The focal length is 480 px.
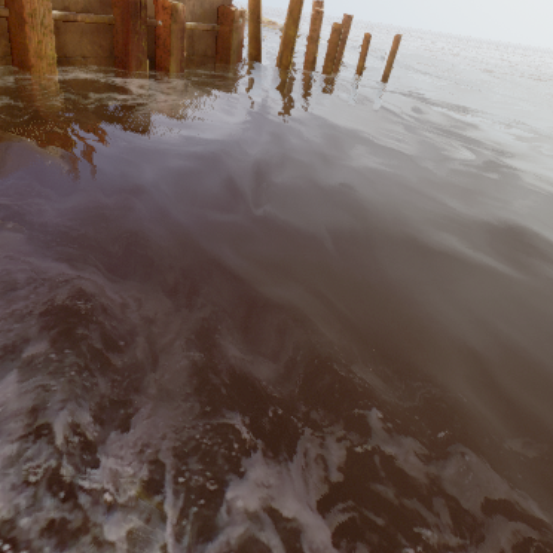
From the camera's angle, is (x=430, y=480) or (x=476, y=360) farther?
(x=476, y=360)

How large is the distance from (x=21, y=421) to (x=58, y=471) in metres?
0.51

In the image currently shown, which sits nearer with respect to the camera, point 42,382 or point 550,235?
point 42,382

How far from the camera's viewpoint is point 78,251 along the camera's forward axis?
451 centimetres

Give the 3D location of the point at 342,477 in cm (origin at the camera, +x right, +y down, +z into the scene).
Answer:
(37, 112, 269)

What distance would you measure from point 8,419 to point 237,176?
4912 mm

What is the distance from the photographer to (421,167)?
28.7 feet

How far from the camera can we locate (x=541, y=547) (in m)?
2.46

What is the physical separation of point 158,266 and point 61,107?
4.50 meters

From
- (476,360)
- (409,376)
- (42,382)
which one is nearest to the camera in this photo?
(42,382)

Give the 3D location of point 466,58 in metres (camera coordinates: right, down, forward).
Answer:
(20.88, -24.04, 51.17)

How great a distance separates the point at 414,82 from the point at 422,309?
20.6 m

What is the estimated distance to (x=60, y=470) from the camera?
2516 mm

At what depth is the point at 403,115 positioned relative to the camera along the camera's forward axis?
534 inches

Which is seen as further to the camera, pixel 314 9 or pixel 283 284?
pixel 314 9

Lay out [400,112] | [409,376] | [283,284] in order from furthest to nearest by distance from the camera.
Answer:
[400,112] → [283,284] → [409,376]

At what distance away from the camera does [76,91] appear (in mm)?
7516

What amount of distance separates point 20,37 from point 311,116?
6.91 m

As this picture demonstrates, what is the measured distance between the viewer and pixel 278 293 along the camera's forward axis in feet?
14.1

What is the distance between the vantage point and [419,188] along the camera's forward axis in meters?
7.61

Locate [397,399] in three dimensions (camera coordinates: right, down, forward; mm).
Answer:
(841, 840, 3293)

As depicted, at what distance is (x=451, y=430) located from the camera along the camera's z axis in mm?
3099

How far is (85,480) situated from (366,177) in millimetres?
6517
